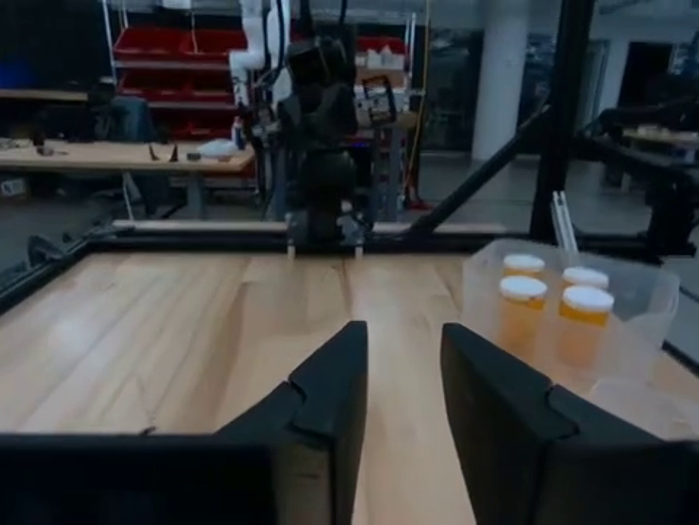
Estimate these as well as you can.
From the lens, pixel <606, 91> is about 4.8 metres away.
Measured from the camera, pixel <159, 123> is 4.2 metres away.
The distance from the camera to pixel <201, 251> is 0.8 metres.
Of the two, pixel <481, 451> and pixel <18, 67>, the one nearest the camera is pixel <481, 451>.
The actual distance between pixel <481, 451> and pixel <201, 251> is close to 0.7 metres.
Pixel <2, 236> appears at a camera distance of 3.5 metres.
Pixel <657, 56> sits 4.6 metres from the camera.
